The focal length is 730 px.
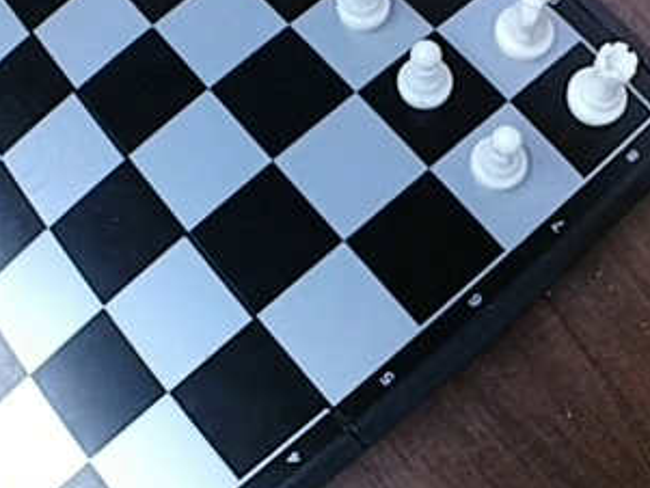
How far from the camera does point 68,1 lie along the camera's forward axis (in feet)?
0.759

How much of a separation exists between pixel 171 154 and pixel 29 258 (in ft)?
0.178

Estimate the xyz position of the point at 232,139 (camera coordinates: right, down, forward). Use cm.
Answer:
(-2.7, -3.1, 21.3)

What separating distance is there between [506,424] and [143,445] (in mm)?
103

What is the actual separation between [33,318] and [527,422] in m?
0.148

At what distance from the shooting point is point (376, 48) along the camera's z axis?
21.4 cm

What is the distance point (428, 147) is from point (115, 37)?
10.7 centimetres

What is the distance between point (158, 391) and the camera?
19.9 centimetres

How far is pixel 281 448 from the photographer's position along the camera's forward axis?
19.2cm

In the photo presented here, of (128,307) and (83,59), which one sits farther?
(83,59)

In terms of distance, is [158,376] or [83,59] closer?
[158,376]

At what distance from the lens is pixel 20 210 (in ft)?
0.707

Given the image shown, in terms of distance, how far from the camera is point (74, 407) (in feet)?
0.657

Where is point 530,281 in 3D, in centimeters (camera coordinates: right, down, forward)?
(5.6, 1.0, 19.5)

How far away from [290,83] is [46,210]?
0.084 meters

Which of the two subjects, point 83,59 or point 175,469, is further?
point 83,59

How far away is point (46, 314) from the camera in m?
0.207

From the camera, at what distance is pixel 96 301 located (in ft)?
0.677

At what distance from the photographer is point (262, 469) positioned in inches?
7.53

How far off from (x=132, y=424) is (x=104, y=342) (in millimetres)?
25

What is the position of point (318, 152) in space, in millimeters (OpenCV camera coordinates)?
(-2, -26, 209)
